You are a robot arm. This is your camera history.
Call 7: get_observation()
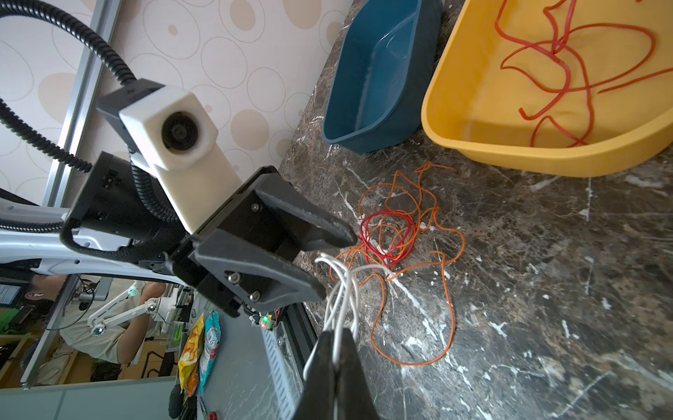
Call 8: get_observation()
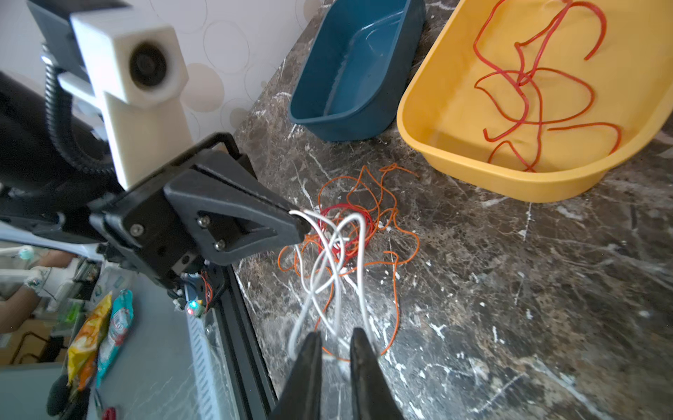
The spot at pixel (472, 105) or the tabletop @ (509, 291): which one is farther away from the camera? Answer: the spot at pixel (472, 105)
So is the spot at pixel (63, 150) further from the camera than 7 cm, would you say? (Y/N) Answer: Y
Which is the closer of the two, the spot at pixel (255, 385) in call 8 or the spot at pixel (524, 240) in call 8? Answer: the spot at pixel (524, 240) in call 8
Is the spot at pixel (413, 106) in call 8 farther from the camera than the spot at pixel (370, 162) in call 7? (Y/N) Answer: N
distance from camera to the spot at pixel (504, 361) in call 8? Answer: 17.2 cm
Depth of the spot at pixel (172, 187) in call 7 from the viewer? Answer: 13.6 cm
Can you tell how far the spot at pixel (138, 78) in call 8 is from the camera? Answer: 10.7 cm
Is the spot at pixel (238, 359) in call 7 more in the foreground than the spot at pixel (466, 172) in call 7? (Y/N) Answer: N
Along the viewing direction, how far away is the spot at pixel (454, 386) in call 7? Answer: 20.3 cm
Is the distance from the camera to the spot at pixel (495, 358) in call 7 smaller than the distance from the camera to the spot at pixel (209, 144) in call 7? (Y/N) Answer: N
